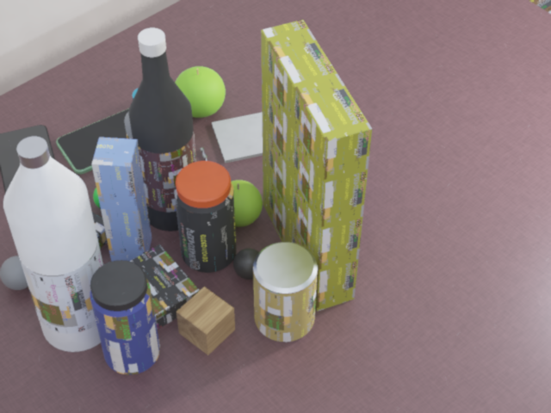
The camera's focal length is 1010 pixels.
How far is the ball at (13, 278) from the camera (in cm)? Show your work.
Real size ≈ 3.9 cm
Edge pixels: (7, 259), (17, 289)
Size in the image = √((17 − 7)² + (289 − 259)²) = 32 px
Depth = focal length × real size ÷ size in the image = 1010 × 3.9 ÷ 32 = 123.1 cm
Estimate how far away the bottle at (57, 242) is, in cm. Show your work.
Real size ≈ 8.4 cm
Edge pixels: (19, 255), (95, 231)
Size in the image = √((95 − 19)² + (255 − 231)²) = 80 px
Depth = focal length × real size ÷ size in the image = 1010 × 8.4 ÷ 80 = 106.0 cm
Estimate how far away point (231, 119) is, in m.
1.467
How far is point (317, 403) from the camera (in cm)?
117.4
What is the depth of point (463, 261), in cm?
130.7
